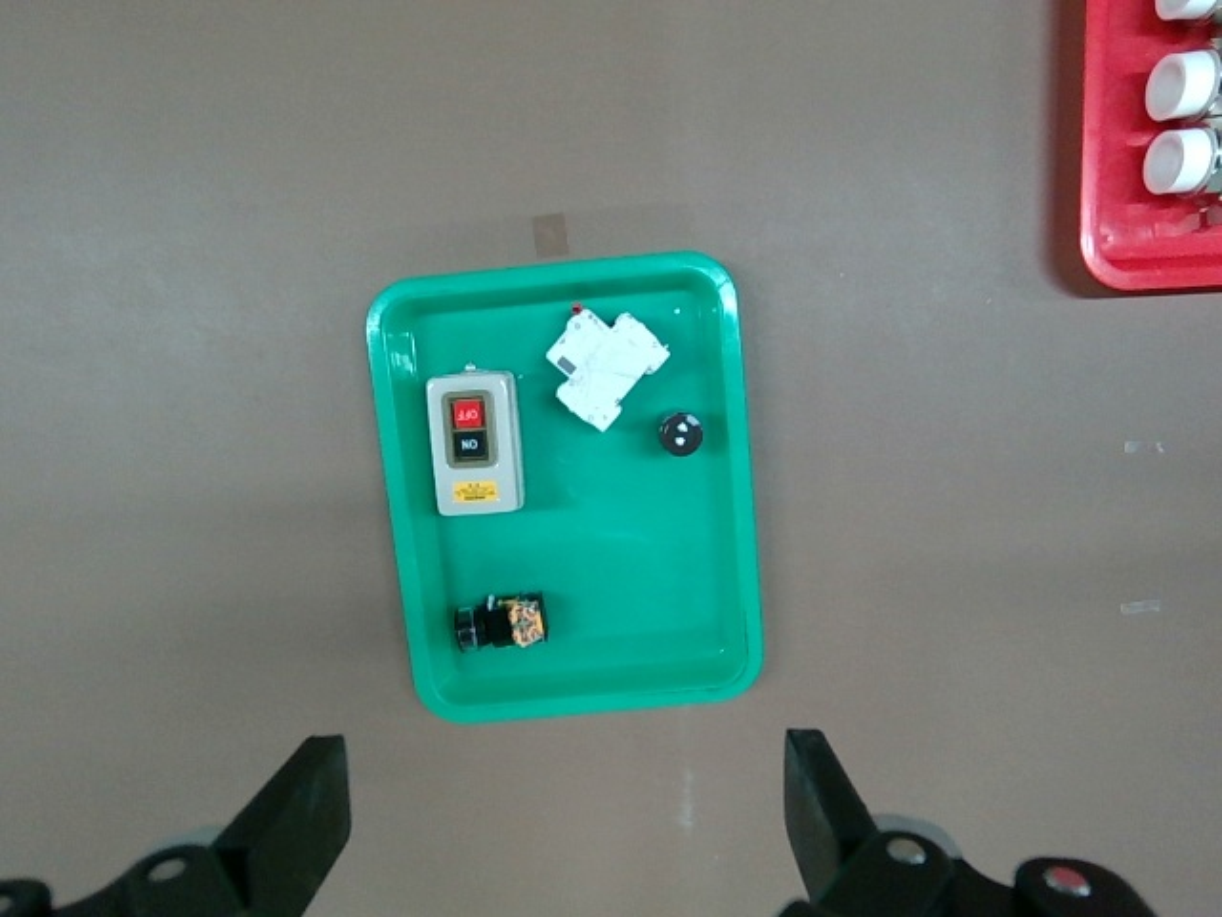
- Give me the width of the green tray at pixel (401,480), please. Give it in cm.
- 26 centimeters
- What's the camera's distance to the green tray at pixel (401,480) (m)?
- 0.53 meters
